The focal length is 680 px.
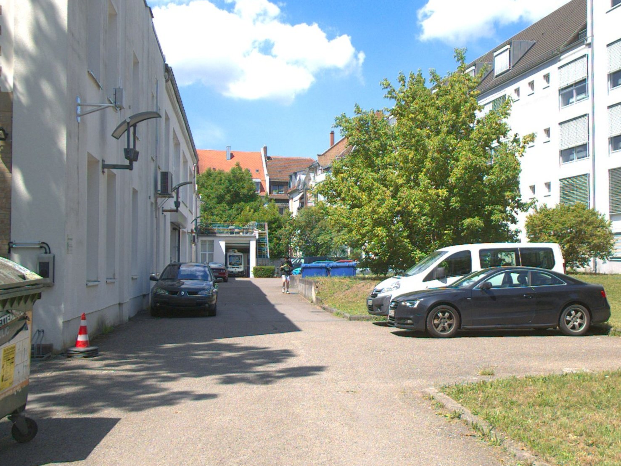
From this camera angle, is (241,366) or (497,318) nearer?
(241,366)

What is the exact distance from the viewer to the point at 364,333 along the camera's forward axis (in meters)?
14.6

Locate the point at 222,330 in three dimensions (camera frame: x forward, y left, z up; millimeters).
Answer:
(15175, 1950, -2057)

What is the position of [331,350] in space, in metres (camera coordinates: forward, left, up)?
(11.44, -0.35, -1.88)

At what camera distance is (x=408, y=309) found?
43.5 ft

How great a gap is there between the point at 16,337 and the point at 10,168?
6.45 metres

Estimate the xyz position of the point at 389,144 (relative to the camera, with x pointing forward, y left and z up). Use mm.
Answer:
(26787, -3131, 3321)

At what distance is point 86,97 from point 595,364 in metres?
9.35

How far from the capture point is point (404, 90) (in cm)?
2605

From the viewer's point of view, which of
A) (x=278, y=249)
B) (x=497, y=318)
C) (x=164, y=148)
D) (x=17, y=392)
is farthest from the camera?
(x=278, y=249)

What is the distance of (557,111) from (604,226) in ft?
36.0

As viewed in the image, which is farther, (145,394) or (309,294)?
(309,294)

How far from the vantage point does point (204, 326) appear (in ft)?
52.5

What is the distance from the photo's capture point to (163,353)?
36.3ft

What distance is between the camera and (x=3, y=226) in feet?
35.3

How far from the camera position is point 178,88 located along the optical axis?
29035 mm

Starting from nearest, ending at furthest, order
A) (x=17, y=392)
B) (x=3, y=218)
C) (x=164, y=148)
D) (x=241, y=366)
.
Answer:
(x=17, y=392) < (x=241, y=366) < (x=3, y=218) < (x=164, y=148)

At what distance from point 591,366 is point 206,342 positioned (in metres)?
6.77

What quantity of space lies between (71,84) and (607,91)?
99.6 feet

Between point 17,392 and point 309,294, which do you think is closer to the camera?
point 17,392

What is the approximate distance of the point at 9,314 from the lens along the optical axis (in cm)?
503

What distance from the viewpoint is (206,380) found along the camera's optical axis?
27.4ft

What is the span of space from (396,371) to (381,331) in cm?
620
